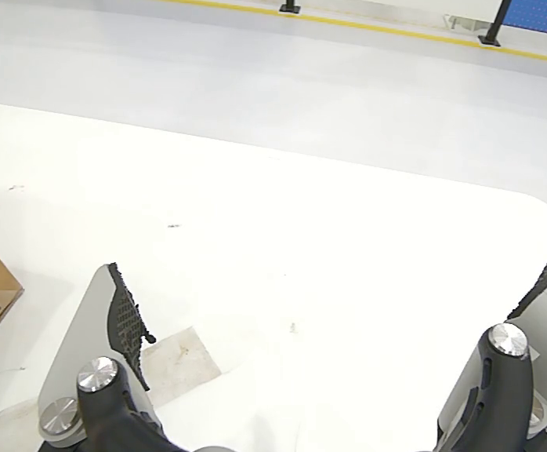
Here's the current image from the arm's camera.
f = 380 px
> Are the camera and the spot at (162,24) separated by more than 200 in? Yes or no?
No
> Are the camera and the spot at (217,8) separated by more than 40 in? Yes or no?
Yes
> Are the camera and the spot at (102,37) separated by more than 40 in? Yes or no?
Yes
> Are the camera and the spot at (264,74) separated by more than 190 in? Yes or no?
No
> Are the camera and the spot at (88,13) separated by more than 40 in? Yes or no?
Yes
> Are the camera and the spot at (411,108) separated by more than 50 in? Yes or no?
Yes
